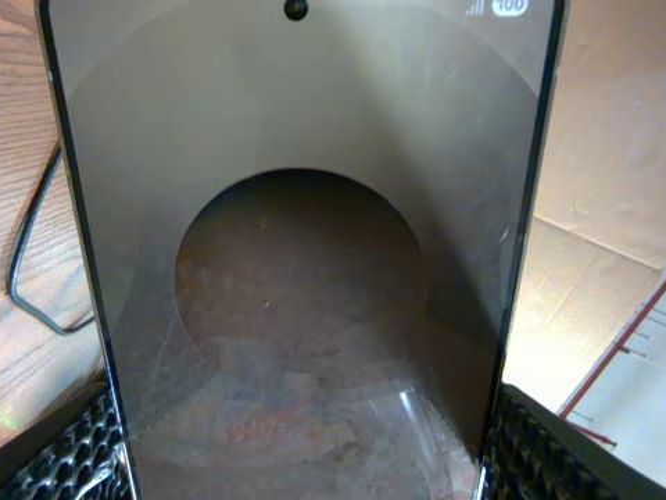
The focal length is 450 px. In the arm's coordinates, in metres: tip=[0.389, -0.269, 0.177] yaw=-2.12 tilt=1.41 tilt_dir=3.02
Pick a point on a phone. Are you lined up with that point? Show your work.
Phone: pixel (301, 138)
Going straight down, the gripper lands at: (298, 410)
Gap right in the image: about 0.049 m
Gap up in the image: about 0.022 m
Image right, in the arm's axes = (cos(yaw), sin(yaw)) = (cos(-2.12), sin(-2.12)) = (-0.522, -0.853)
Image up, in the arm's axes = (-sin(yaw), cos(yaw)) = (0.853, -0.522)
Move = gap right * image right + gap up * image up = 0.049 * (-0.522, -0.853) + 0.022 * (0.853, -0.522) = (-0.007, -0.053) m
New position = tip + move = (0.389, -0.269) + (-0.007, -0.053) = (0.382, -0.322) m
Distance to move = sqrt((-0.007)^2 + (-0.053)^2) = 0.053 m
Lined up (within 0.02 m)? 0.053 >= 0.02, so no
